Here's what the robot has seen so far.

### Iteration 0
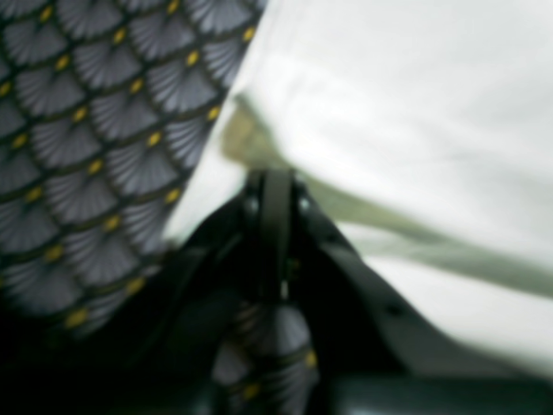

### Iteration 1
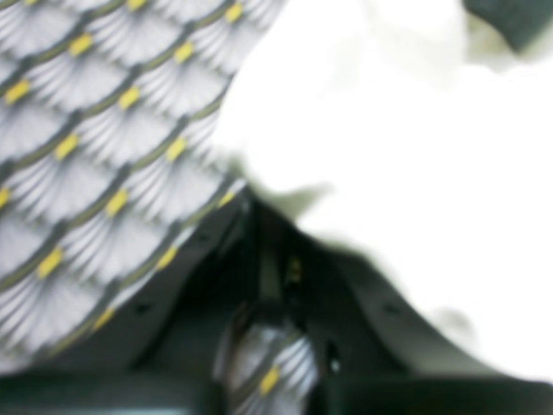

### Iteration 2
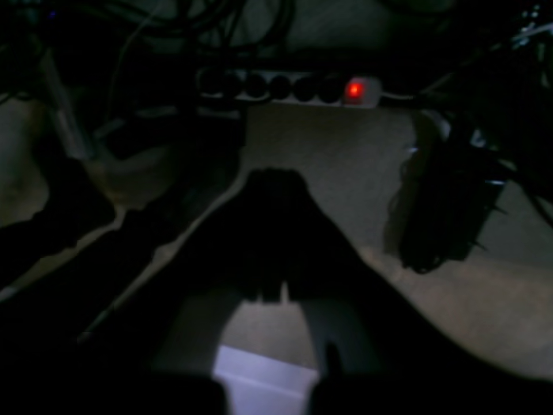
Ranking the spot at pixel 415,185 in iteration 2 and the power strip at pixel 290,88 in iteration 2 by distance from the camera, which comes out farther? My answer is the spot at pixel 415,185 in iteration 2.
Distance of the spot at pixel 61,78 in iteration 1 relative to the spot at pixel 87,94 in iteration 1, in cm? About 1.1 centimetres, straight-line.
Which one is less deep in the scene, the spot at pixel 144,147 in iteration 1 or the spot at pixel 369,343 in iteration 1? Should be the spot at pixel 369,343 in iteration 1.
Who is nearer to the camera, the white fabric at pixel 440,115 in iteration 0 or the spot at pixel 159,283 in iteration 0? The spot at pixel 159,283 in iteration 0 is closest.
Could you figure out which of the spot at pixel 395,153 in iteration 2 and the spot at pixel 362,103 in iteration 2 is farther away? That would be the spot at pixel 395,153 in iteration 2.
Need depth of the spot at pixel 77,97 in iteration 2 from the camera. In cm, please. Its depth is about 68.3 centimetres.
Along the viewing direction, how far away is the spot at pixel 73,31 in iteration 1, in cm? It's about 11.4 centimetres away.
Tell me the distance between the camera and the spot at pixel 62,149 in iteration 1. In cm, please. It's 10.7 centimetres away.
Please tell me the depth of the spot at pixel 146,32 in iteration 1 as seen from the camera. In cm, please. Close to 11.9 centimetres.
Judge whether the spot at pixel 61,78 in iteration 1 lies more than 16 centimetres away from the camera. No.
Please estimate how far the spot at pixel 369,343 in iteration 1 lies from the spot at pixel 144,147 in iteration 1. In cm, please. About 9.6 centimetres apart.
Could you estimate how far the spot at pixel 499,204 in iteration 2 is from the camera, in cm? Approximately 63.9 centimetres.
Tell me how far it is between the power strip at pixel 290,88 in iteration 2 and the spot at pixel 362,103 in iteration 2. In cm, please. roughly 12.3 centimetres
